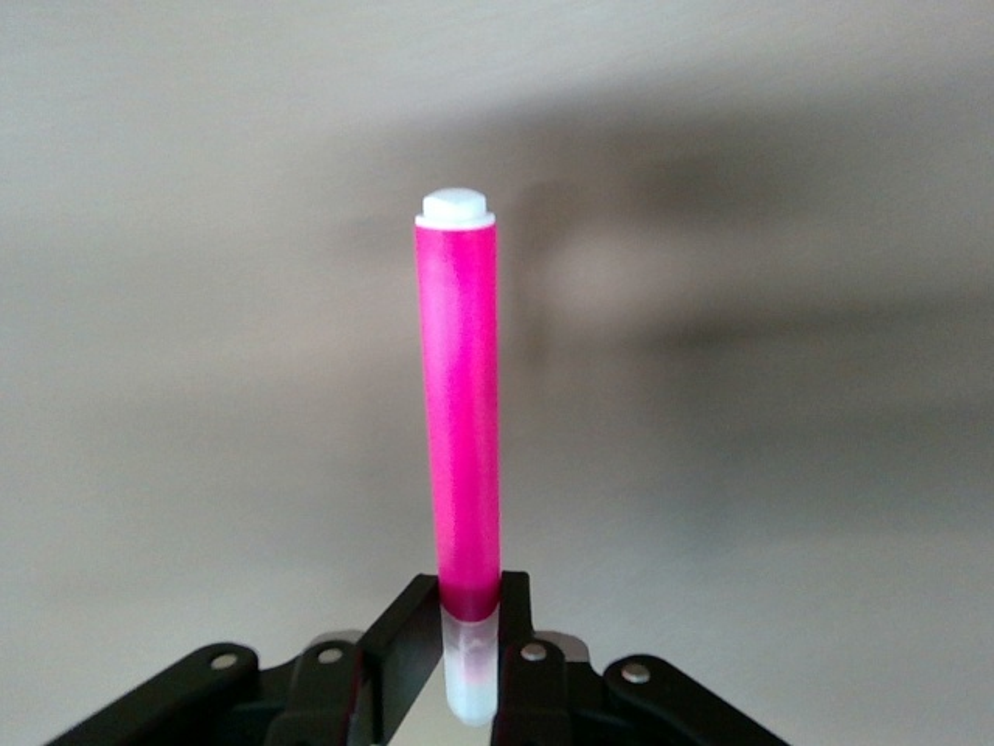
1. How much is the width of the pink marker?
1.5 centimeters
